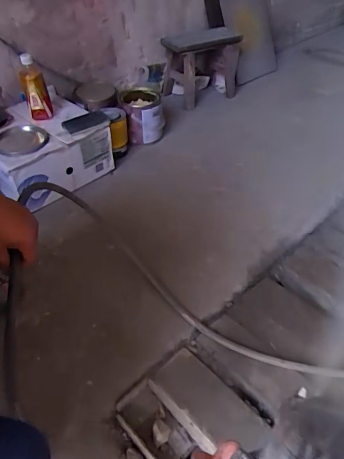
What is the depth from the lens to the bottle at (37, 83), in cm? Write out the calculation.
Opposite edges: (23, 53), (45, 120)
Actual size parallel to the image plane: about 20.9 cm
Size in pixels = sqrt((45 - 23)^2 + (120 - 53)^2) = 71 px
Focal length: about 360 px
Distance = focal length * actual size / size in pixels = 360 * 20.9 / 71 = 106.0 cm
